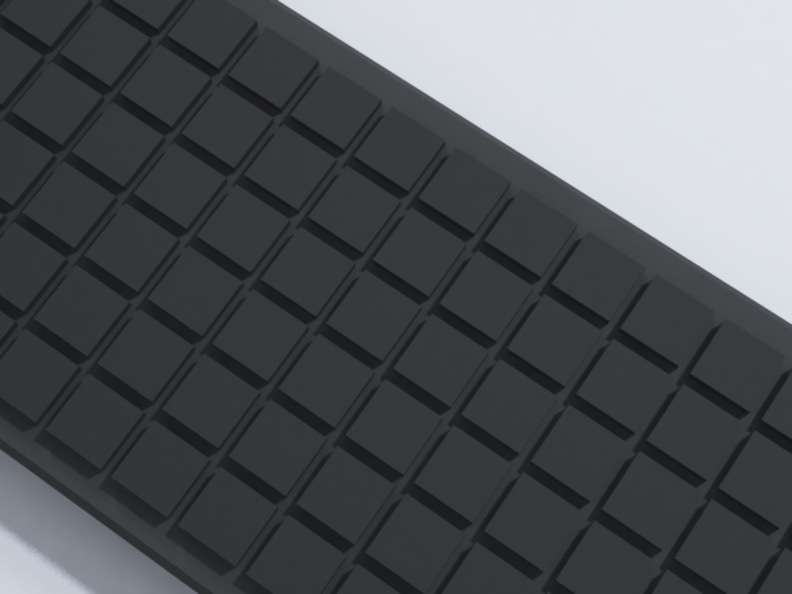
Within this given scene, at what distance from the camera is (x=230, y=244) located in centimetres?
33.0

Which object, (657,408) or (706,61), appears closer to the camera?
(657,408)

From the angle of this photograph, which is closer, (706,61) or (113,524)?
(113,524)

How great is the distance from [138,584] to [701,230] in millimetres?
162

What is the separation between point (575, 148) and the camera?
355 mm

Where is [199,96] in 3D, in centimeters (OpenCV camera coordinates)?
(-4.8, -5.0, 34.4)

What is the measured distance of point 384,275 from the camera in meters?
0.33

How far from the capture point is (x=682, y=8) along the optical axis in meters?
0.37

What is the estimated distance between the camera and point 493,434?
31.7 centimetres

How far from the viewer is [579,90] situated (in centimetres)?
36.0

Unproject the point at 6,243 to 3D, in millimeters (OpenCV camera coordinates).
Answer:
(-93, -13, 331)

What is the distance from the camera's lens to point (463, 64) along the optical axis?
1.188 feet

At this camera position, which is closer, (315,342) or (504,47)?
(315,342)

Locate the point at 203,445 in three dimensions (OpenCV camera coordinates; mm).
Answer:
(-44, 34, 319)

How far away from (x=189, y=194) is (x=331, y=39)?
54mm

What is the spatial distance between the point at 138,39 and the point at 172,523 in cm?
12.0

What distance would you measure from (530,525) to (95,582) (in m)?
0.10

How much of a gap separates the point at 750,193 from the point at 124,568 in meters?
0.18

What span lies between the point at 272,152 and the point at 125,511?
9.2 centimetres

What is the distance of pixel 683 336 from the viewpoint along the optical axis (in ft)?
1.06

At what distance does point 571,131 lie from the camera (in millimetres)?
356
